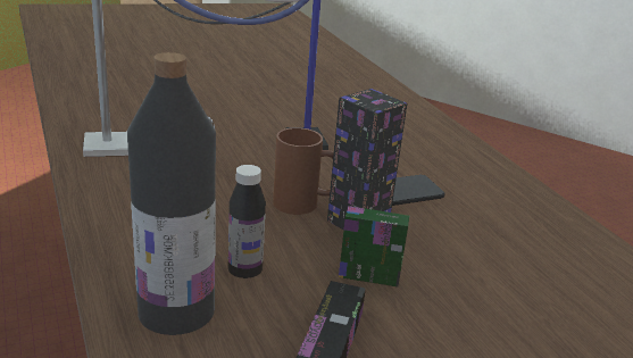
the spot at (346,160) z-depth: 959 mm
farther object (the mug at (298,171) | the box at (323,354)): The mug
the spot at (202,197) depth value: 714 mm
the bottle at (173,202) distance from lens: 698 mm
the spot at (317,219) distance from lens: 1026 mm
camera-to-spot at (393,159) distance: 967 mm
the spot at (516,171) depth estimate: 1235 mm
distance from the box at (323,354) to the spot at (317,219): 341 mm
